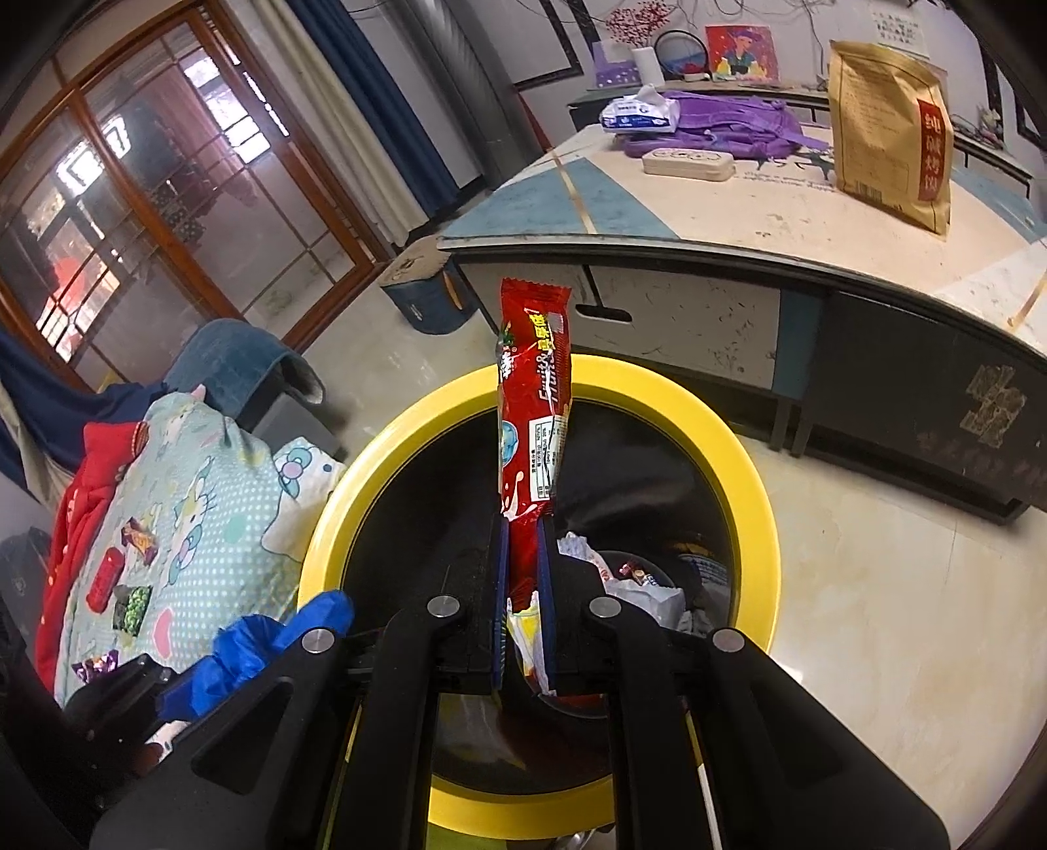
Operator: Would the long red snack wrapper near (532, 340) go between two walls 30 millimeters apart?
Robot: yes
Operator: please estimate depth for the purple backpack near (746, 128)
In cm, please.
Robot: 49.2
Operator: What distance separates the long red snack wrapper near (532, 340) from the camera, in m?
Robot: 0.135
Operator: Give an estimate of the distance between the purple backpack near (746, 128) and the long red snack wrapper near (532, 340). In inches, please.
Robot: 29.8
